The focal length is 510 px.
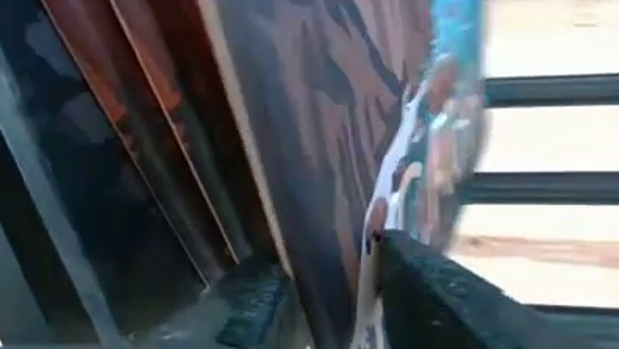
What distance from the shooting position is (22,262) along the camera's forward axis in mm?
102

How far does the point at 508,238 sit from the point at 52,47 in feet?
0.765

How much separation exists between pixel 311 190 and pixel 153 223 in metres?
0.036

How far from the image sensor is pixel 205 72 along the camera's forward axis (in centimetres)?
9.3

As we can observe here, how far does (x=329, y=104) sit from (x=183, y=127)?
2.8cm

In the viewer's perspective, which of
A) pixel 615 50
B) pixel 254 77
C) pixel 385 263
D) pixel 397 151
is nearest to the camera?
pixel 254 77

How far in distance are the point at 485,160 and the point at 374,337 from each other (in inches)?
6.98

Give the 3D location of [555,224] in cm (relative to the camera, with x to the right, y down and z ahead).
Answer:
(12.1, 2.5, 25.7)

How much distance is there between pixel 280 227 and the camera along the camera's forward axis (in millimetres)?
85

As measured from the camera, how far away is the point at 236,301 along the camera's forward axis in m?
0.072

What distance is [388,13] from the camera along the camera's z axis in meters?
0.118

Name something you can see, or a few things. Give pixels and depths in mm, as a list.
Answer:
- brown-covered book (321, 115): 93 mm

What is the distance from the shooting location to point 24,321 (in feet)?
0.360

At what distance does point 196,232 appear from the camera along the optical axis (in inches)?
4.34

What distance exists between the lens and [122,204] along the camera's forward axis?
3.88 inches

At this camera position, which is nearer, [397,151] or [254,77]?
[254,77]

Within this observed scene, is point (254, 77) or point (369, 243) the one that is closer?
point (254, 77)

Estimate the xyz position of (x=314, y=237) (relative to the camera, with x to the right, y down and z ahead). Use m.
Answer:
(0.001, 0.011, 0.093)
